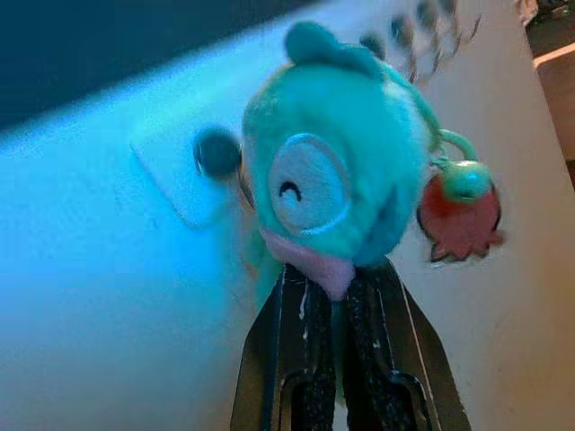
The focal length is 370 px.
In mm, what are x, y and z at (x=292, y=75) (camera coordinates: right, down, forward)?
(0, -31, 82)

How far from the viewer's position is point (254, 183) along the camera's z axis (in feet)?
0.281

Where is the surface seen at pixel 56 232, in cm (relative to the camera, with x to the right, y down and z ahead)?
(-6.7, 0.5, 10.5)

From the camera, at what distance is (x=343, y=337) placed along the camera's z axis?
7.8 cm

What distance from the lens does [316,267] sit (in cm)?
7.9

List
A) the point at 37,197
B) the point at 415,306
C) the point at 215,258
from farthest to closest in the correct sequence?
1. the point at 215,258
2. the point at 37,197
3. the point at 415,306

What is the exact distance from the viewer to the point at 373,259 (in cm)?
7.8

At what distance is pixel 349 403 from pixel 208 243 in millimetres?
76

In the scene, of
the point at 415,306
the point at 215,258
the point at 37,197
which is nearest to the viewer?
the point at 415,306

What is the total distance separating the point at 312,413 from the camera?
0.063 meters

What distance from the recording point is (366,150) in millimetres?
74

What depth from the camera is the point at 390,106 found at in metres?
0.076

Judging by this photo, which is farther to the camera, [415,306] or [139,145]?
[139,145]

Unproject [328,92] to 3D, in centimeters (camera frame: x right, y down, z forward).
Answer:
(0.8, -2.6, 7.7)

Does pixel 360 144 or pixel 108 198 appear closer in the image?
pixel 360 144

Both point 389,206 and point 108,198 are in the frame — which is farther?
point 108,198

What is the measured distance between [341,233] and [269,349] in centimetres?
2.7

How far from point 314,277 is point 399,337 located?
0.069 feet

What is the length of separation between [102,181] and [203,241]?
37 mm

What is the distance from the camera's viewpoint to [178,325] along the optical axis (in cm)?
11.9

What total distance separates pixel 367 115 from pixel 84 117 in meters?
0.088

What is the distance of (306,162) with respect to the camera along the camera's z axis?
7.8 centimetres

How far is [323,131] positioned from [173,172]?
6.8 centimetres
